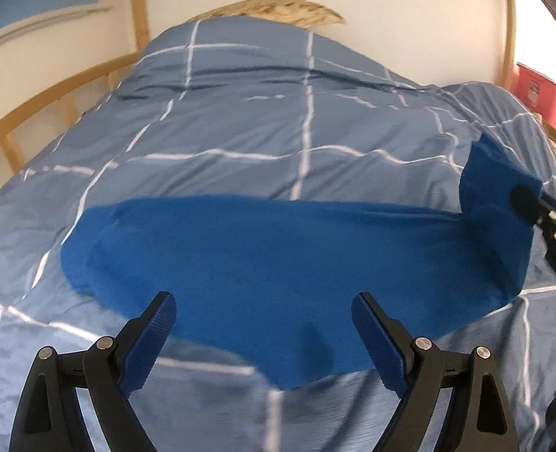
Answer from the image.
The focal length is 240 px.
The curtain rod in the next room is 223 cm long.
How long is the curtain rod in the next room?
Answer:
223 cm
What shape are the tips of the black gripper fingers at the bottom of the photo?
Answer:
Rounded ovals
Give me the direct distance from the blue checked duvet at pixel (266,128) to point (431,246). Answer in centimetres. Just the number.
Answer:
29.3
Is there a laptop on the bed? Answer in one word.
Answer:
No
What is the depth value of the blue pants at pixel (285,260), in centimetres? Just the number.
Answer:
21.7
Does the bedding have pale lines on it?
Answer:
Yes, pale lines cross the bedding.
does the camera sit more than 50cm from point (453,255)
Answer:
No
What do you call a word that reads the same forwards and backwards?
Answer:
A palindrome
